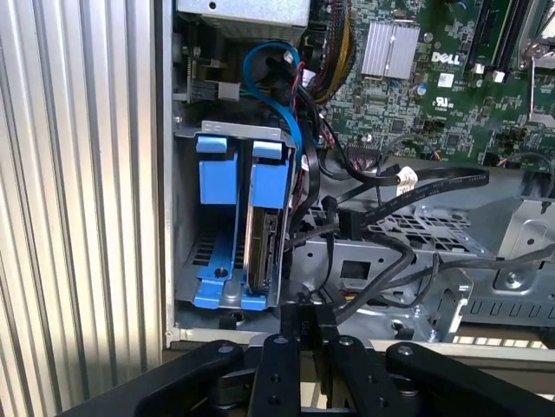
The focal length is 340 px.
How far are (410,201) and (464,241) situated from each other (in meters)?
0.154

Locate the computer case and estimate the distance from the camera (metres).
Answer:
(166, 174), 0.187 metres

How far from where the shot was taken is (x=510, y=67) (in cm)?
30.0

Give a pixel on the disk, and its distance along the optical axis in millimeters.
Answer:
(262,248), 224 millimeters

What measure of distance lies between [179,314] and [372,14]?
0.935ft

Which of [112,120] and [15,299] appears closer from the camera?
[112,120]

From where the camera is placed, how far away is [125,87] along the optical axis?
0.324 meters

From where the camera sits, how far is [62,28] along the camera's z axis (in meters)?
0.304

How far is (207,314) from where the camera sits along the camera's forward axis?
233 mm

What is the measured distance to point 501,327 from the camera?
0.319m

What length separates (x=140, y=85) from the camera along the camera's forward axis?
0.324 meters

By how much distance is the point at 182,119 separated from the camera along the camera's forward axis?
0.201m

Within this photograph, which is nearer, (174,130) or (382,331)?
(174,130)

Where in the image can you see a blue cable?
[287, 115]

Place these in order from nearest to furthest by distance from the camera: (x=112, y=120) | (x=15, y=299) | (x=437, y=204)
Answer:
(x=112, y=120), (x=437, y=204), (x=15, y=299)

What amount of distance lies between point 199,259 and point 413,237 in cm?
19.0

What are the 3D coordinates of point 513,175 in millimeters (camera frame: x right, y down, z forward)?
(248, -38, 357)

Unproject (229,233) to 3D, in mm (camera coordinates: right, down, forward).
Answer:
(-47, 20, 328)

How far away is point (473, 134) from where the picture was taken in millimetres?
331

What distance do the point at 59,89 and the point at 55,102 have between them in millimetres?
14
